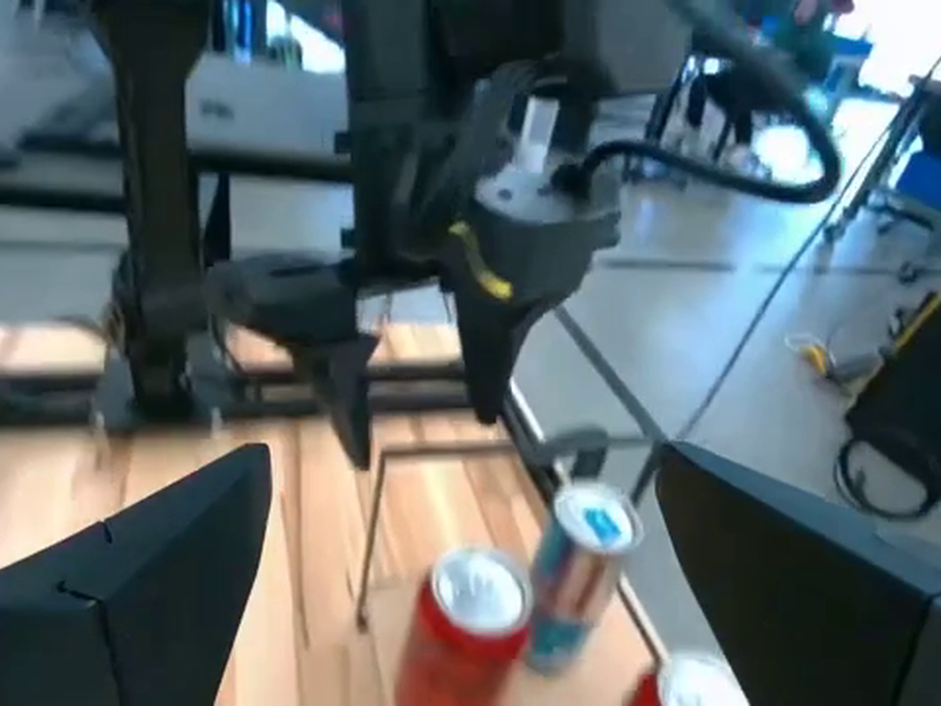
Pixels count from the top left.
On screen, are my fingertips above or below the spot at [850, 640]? The fingertips appear above the spot at [850, 640] in the picture.
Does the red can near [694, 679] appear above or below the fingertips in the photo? The red can near [694, 679] appears below the fingertips in the photo.
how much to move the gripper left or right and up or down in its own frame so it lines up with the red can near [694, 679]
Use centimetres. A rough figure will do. Shift 13 centimetres to the right and 20 centimetres down.
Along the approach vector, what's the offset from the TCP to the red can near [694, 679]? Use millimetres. 137 millimetres more.
